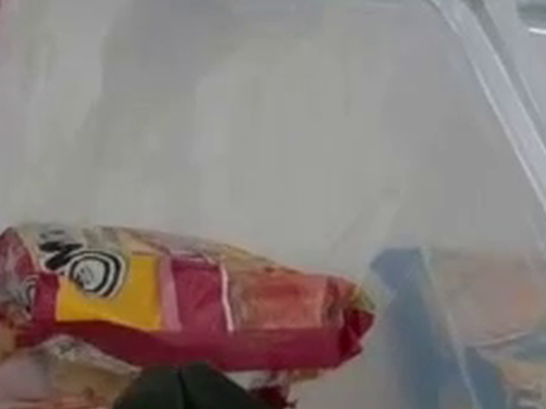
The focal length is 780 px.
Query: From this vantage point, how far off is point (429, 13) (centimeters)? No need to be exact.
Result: 27
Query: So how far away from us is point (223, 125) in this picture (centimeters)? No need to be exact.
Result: 30
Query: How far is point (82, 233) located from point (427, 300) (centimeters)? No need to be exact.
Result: 17
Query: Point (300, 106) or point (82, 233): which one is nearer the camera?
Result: point (82, 233)
